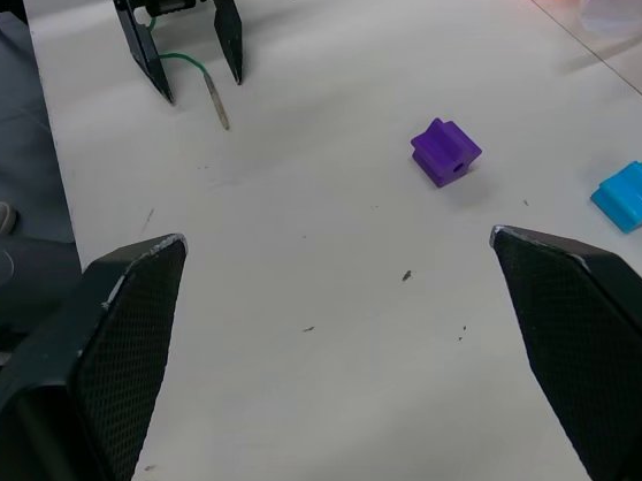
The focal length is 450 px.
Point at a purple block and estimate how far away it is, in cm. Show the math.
Location: (445, 152)
Endpoints: (425, 131), (464, 174)
Span in pixels = sqrt((464 - 425)^2 + (174 - 131)^2) = 58 px
Actual span: about 3.6 cm
Distance from the camera = focal length * actual span / span in pixels = 450 * 3.6 / 58 = 27.9 cm
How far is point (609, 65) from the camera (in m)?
0.349
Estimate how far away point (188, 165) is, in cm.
29.1
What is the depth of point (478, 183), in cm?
28.3
